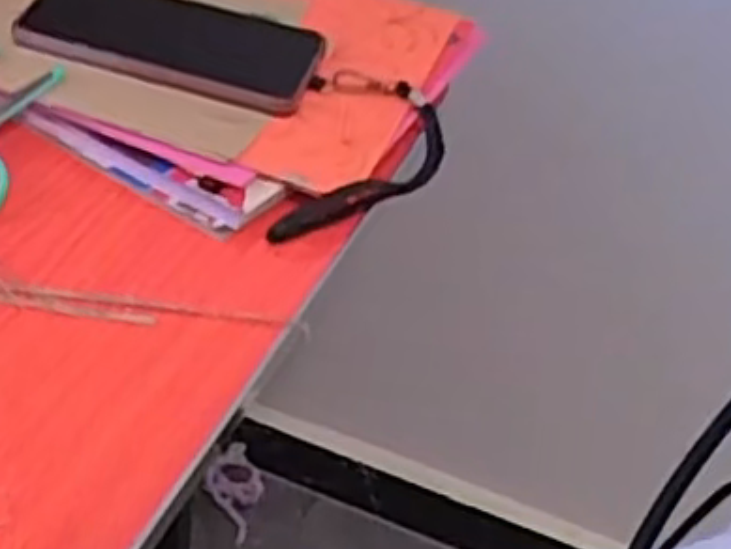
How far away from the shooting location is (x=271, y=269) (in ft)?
1.823

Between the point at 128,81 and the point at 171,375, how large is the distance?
204mm

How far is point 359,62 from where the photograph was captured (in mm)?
704

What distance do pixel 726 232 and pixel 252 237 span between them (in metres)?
0.287

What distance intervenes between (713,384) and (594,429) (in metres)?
0.089

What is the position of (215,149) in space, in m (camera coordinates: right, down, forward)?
(-0.077, -0.063, 0.579)

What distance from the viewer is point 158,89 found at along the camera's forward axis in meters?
0.614

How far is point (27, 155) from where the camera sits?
0.586m

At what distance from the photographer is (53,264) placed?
0.521m

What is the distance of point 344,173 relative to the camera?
24.21 inches

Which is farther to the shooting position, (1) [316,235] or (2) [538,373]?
(2) [538,373]

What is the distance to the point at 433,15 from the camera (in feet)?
2.382

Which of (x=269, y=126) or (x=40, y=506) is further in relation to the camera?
(x=269, y=126)

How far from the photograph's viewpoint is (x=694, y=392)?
0.815 m

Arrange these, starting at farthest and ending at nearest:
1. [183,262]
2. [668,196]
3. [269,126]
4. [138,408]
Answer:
[668,196] > [269,126] > [183,262] > [138,408]

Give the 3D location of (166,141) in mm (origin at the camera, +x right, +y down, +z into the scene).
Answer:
(-103, -68, 585)

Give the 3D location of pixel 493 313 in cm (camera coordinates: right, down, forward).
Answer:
(8.4, 2.7, 77.9)

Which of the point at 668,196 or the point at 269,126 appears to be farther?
the point at 668,196

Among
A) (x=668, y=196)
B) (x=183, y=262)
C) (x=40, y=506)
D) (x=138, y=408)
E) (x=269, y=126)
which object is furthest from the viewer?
(x=668, y=196)

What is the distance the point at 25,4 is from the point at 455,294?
33.0 centimetres

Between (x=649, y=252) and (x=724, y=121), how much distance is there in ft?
0.428

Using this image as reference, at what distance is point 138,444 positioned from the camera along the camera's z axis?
452mm

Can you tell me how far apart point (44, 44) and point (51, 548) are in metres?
0.324
